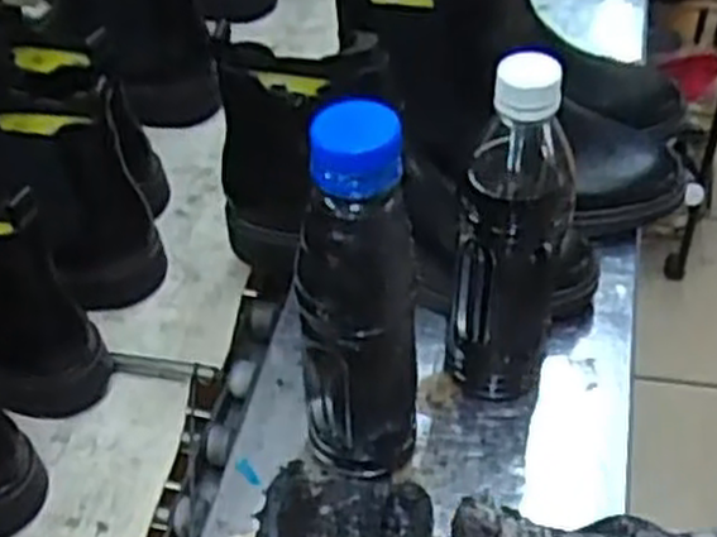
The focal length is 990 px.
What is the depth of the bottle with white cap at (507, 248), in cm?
54.4
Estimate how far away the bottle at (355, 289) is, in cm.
50.9
